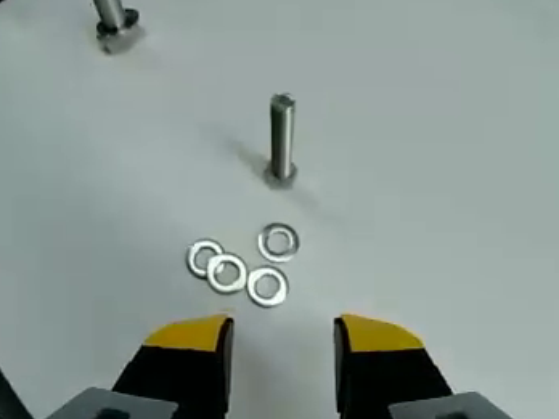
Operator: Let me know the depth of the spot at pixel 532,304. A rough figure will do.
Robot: 0.14 metres
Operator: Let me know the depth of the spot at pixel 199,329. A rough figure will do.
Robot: 0.09 metres
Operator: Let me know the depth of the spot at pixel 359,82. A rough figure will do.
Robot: 0.20 metres
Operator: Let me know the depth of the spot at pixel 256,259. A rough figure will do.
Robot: 0.15 metres
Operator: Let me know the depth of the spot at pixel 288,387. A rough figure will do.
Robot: 0.13 metres
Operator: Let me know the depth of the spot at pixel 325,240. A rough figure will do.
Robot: 0.16 metres
